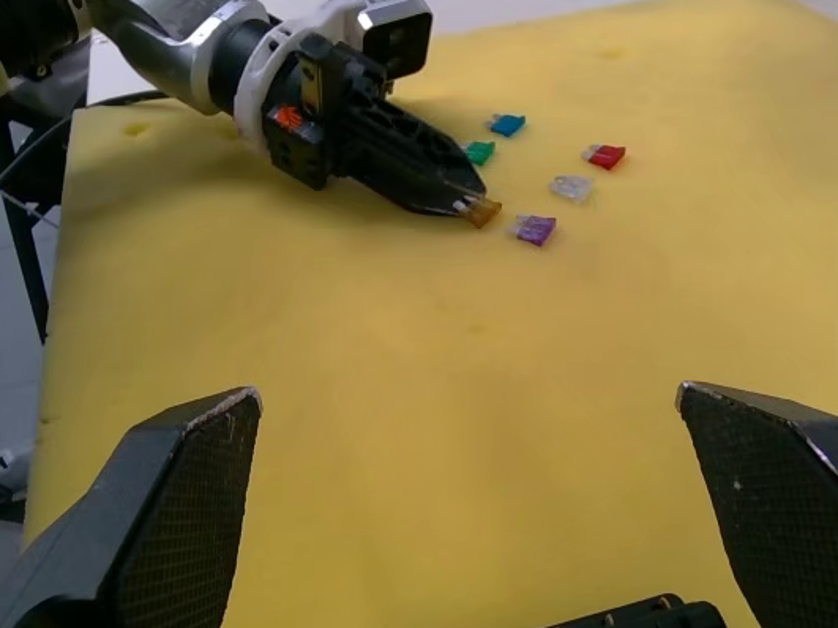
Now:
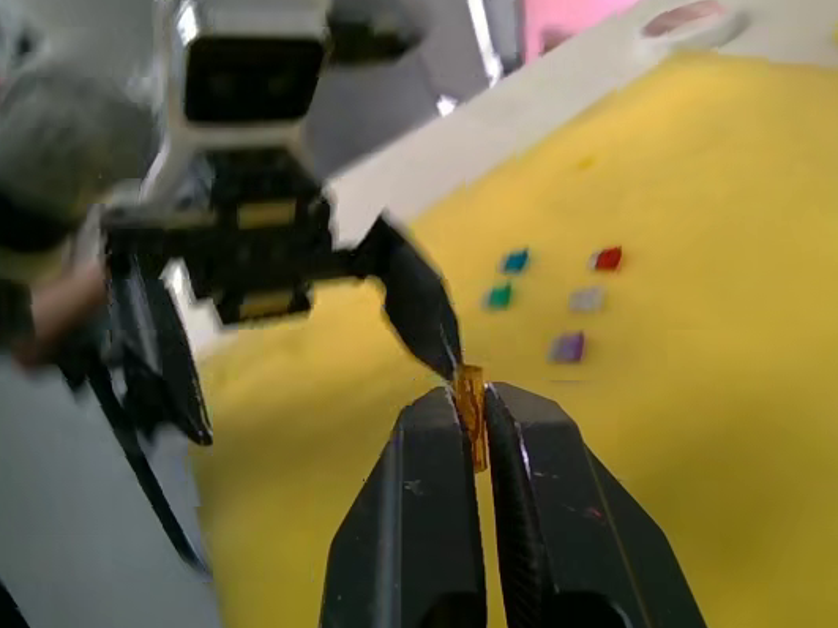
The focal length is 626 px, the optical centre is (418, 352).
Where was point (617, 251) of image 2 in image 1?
[619, 152]
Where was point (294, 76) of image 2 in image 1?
moved
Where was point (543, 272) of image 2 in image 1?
[534, 144]
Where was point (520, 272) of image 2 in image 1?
[509, 136]
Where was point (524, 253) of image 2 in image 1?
[521, 119]
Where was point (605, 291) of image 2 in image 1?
[593, 186]
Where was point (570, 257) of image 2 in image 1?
[567, 140]
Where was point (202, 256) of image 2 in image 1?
moved
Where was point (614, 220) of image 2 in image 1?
[626, 120]
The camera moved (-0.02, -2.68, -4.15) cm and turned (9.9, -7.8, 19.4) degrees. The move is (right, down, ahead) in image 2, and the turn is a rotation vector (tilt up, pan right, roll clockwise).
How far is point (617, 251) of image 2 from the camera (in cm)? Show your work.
Same point in image 1: (619, 152)
Lens distortion: small
Corrected for the turn = (619, 152) rotated by (-9.9, 7.8, -19.4) degrees = (642, 189)
Shift in y = 189 − 251 = -62 px
Pixels from centre = 189 − 352 = -163 px
Depth = (focal length × move down − pixels from centre × move ahead) / shift = (626 × (-2.68) − (-163) × (-4.15)) / (-62) = (-1677.68 − 676.45) / (-62) = -2354.13 / (-62) = 38.0 cm
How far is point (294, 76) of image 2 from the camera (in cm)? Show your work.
Same point in image 1: it moved, so can't triangulate
Depth ≈ 18.0 cm
